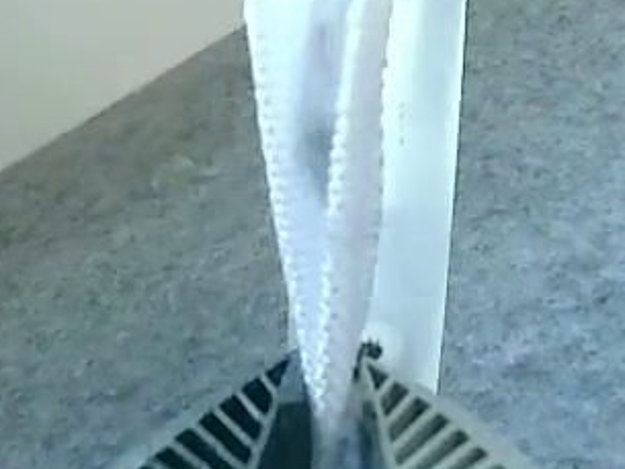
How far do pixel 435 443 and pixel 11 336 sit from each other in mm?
473

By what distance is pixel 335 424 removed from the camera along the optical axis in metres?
0.13

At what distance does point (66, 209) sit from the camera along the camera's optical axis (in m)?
0.61

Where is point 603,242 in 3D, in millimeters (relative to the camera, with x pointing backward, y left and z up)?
(-406, -129, -4)

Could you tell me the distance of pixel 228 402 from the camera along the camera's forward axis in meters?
0.12

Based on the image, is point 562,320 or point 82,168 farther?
point 82,168

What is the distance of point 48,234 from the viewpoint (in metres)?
0.60

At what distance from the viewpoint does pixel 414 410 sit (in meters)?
0.12

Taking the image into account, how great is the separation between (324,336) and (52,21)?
0.59 meters

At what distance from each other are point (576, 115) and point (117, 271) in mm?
275

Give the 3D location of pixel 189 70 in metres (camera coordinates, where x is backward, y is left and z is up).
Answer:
(-0.690, 0.091, 0.122)

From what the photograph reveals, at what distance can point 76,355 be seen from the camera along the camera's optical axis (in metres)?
0.51

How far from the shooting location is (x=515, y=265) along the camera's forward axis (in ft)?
1.36

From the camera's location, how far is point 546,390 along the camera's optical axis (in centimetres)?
36.2

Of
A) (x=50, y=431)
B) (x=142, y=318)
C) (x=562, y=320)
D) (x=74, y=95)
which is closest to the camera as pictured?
(x=562, y=320)

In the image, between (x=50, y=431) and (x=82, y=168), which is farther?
(x=82, y=168)

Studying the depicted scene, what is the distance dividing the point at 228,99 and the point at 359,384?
537mm

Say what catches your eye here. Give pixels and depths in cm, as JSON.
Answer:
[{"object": "pouch", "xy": [359, 46], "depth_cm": 13.0}]
